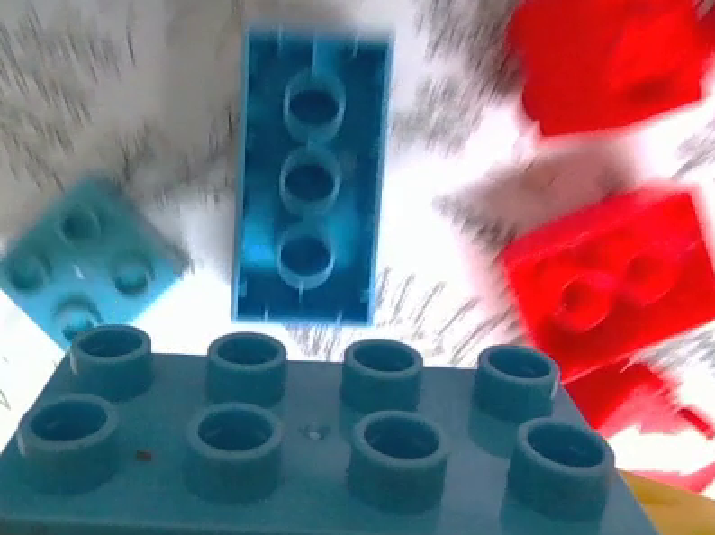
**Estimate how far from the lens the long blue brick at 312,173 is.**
15.3 cm

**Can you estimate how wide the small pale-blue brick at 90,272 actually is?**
3.3 cm

